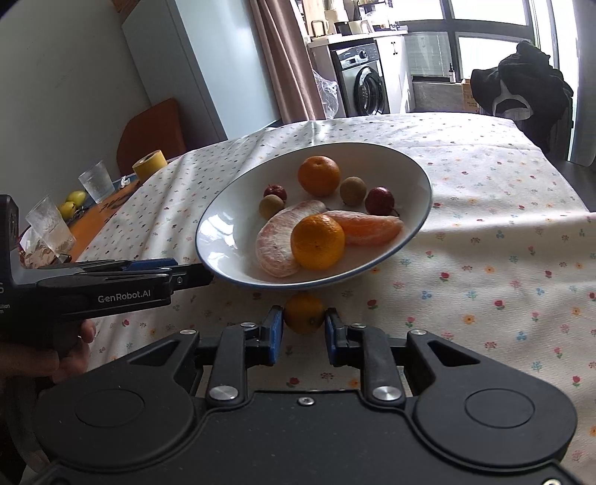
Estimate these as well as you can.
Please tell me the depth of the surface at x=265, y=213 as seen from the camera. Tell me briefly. Roughly 26.8 cm.
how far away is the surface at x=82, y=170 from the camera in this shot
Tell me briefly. About 97.6 cm.
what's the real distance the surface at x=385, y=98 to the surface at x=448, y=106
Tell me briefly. 80.8 cm or so.
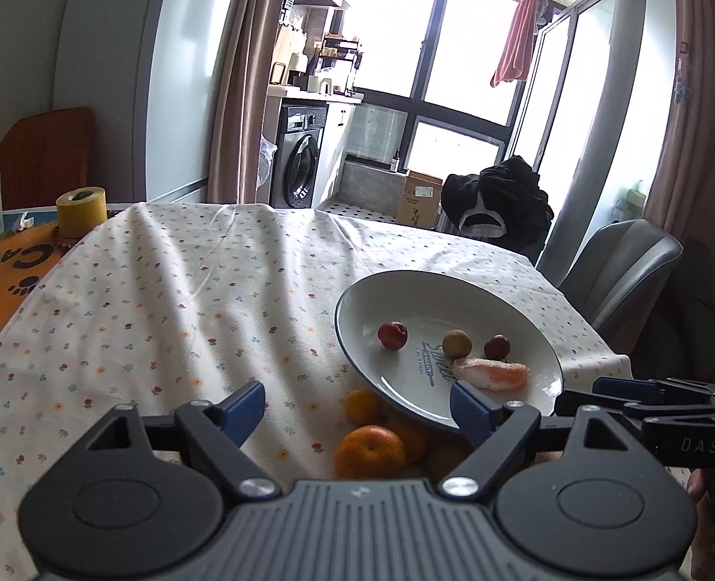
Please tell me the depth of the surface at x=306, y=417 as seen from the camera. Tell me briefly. Roughly 22.7 cm.
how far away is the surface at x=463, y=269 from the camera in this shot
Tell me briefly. About 48.8 cm.
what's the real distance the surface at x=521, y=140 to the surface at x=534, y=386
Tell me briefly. 249.6 cm or so.
